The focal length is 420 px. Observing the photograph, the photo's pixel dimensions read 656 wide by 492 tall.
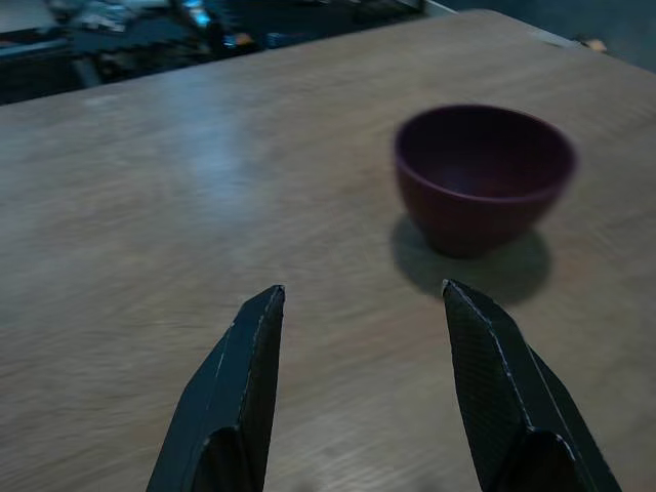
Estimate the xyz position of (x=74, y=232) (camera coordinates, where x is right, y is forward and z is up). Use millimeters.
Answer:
(-170, 275, 9)

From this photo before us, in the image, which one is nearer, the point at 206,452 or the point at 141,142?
the point at 206,452

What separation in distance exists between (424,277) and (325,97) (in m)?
0.227

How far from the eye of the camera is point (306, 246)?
0.833 feet

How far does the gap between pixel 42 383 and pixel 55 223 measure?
125 mm

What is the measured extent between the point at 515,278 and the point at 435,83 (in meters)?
0.244

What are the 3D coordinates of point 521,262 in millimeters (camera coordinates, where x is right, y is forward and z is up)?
(106, 238, -9)

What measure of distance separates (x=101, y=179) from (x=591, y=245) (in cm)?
33.5

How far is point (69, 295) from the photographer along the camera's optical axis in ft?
0.777

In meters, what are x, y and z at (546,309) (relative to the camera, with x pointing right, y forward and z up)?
(0.109, 0.214, -0.032)

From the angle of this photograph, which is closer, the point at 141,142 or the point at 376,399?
the point at 376,399

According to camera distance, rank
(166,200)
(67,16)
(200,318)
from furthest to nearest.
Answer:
(67,16) > (166,200) > (200,318)

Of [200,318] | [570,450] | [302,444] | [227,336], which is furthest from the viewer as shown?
[200,318]

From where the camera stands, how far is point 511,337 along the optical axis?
0.250 ft

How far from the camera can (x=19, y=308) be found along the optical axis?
0.765 ft

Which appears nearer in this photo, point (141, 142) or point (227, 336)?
point (227, 336)

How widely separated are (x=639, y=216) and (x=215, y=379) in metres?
0.282

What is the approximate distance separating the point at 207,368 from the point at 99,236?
9.33 inches

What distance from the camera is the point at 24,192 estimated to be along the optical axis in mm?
310

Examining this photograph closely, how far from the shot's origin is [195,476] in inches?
2.36

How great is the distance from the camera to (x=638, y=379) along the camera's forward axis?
7.27 inches

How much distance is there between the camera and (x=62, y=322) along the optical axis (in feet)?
0.736

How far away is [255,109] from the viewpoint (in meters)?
0.381
